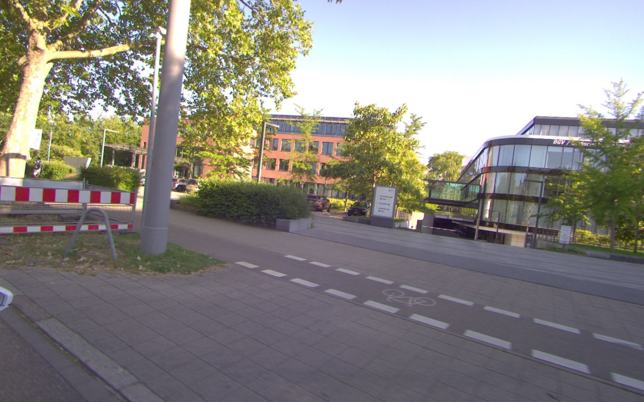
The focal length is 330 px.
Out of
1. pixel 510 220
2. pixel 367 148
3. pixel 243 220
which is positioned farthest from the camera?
pixel 510 220

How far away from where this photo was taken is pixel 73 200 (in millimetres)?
6909

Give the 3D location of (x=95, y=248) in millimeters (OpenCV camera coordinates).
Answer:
(-4310, 702, 6267)

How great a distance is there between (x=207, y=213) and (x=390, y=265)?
910 cm

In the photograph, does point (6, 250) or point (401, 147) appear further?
point (401, 147)

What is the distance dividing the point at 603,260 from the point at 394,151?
12.2 meters

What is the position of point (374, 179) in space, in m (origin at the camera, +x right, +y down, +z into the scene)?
(3.46, -1.99, 22.45)

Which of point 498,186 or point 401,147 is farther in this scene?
point 498,186

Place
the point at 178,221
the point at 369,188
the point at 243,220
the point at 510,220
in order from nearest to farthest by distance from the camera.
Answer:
1. the point at 178,221
2. the point at 243,220
3. the point at 369,188
4. the point at 510,220

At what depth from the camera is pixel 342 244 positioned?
10.8m

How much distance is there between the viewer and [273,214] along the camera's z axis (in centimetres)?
1223

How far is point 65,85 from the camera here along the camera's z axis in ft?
48.3

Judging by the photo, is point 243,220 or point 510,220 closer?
point 243,220

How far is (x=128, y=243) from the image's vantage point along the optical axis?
679 centimetres

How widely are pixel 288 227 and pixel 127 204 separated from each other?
17.8 ft

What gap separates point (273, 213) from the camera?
12.2 m

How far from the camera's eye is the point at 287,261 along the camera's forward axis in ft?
23.7

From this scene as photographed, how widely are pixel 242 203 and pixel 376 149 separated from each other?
39.5 feet

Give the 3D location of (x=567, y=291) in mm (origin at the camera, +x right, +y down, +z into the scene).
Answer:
(5320, 1719, 7225)

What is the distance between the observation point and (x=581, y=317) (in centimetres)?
539

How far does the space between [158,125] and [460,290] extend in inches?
249

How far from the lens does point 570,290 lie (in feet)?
24.7

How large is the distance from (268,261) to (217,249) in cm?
140
